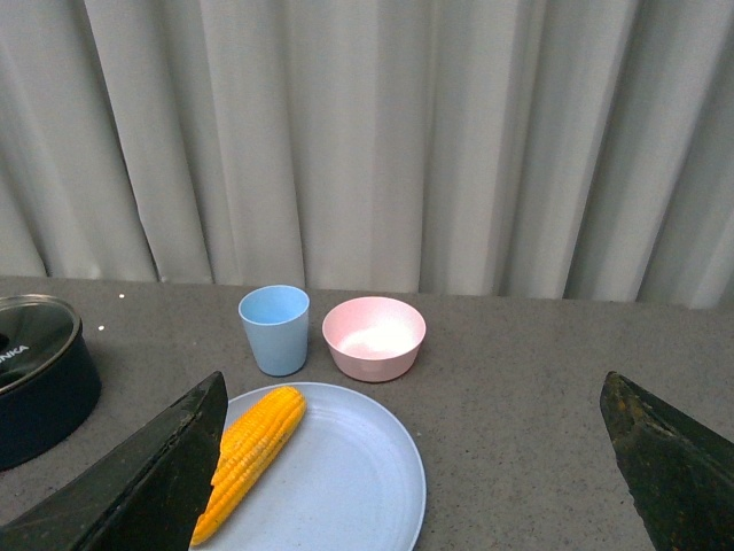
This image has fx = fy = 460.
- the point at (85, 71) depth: 55.3cm
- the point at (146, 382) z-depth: 51.7cm
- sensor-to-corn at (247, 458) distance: 37.7cm
